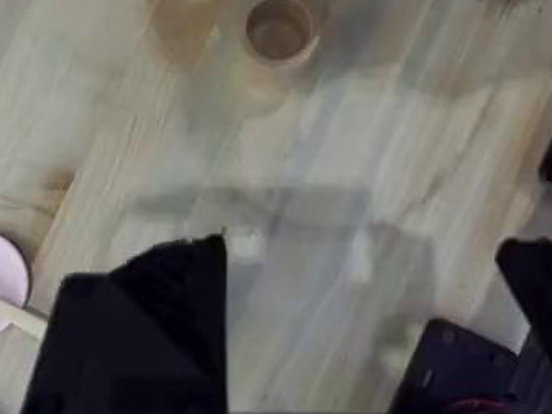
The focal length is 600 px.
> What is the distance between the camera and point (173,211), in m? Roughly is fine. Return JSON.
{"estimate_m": 0.45}
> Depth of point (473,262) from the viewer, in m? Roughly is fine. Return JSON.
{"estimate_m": 0.46}
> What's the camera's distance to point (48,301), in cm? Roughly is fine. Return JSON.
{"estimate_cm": 44}
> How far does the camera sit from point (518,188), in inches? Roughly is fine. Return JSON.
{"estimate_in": 19}
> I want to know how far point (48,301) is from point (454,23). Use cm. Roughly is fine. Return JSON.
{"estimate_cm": 38}
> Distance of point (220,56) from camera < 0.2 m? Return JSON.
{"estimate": false}
